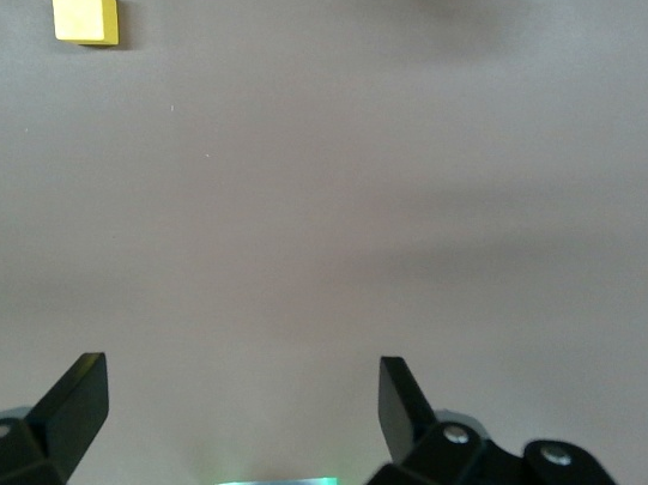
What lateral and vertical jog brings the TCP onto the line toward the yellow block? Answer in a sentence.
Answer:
Translate 7.0in left and 8.3in up.
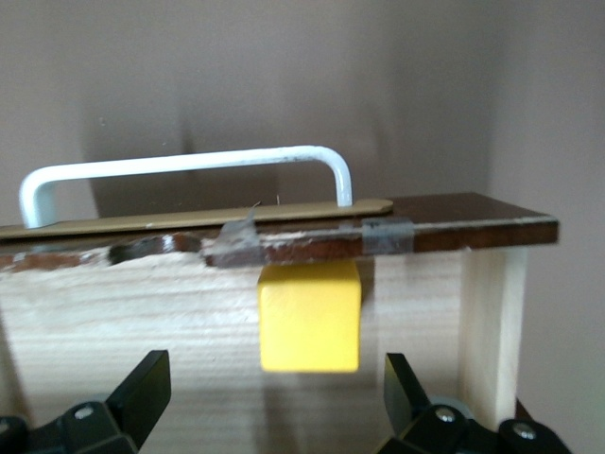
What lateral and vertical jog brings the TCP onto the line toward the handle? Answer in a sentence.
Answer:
Translate 5.0in left and 2.8in up.
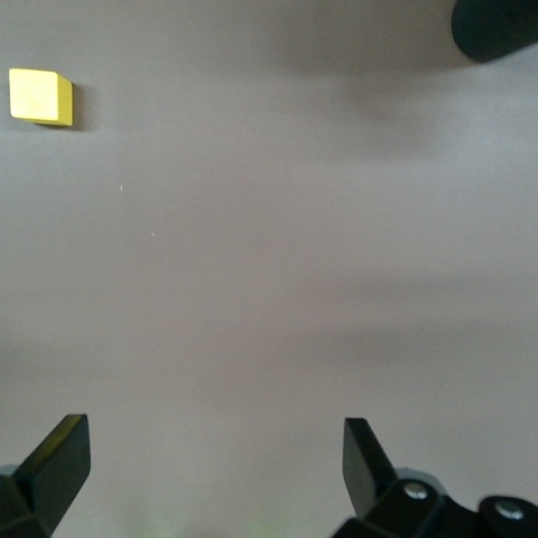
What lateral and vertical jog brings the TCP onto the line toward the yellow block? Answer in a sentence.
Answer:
Translate 8.1in left and 8.3in up.
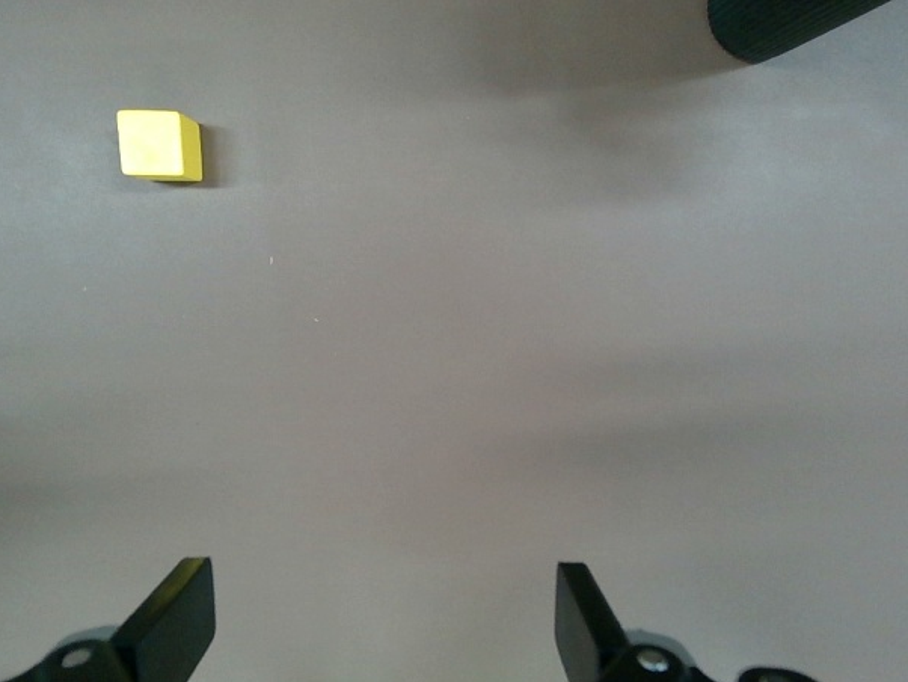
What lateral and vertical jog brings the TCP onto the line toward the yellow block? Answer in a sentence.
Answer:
Translate 7.9in left and 8.0in up.
